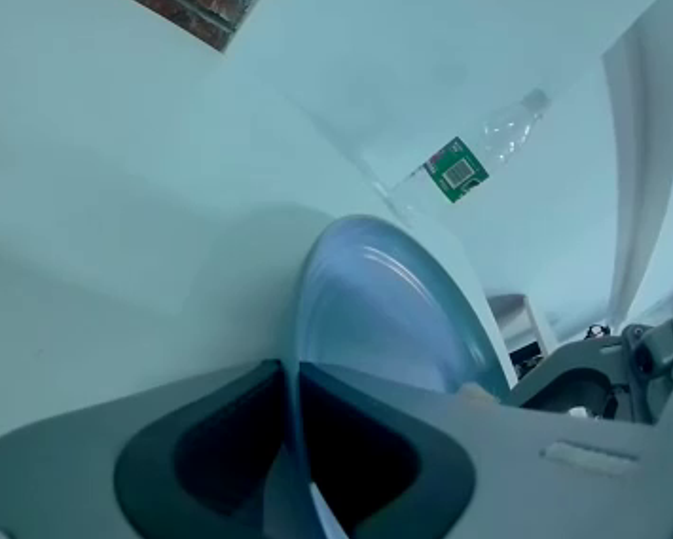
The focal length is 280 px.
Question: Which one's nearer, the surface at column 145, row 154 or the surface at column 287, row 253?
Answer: The surface at column 145, row 154.

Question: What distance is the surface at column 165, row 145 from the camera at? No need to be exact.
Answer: 0.14 m.

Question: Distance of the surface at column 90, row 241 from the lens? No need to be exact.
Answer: 0.09 m.

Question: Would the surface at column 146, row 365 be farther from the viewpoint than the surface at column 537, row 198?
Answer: Nope.

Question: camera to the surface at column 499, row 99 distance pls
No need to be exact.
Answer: 0.36 m.

